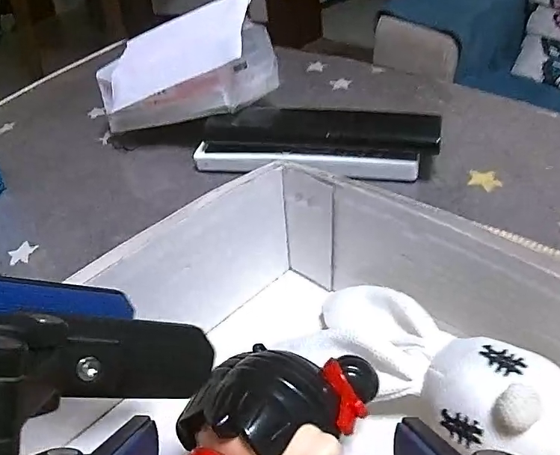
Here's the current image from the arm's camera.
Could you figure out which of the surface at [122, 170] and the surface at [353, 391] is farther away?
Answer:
the surface at [122, 170]
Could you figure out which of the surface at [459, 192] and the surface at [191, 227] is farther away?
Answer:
the surface at [459, 192]
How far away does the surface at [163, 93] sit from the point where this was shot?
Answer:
39.4 cm
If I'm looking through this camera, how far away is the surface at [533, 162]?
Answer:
37.5 cm
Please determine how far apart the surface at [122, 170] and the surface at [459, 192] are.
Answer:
24.7 cm
